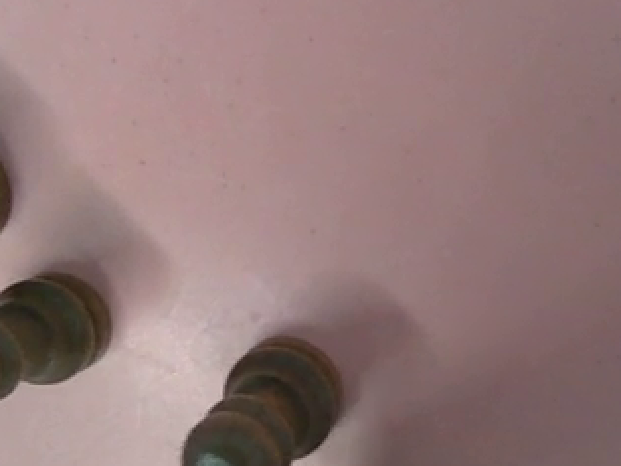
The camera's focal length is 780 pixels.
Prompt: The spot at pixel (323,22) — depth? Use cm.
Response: 9.8

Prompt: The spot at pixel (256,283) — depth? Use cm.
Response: 10.6

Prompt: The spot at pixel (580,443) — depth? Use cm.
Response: 9.7

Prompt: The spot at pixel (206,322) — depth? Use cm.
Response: 10.9

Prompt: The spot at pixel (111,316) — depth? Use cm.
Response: 11.2

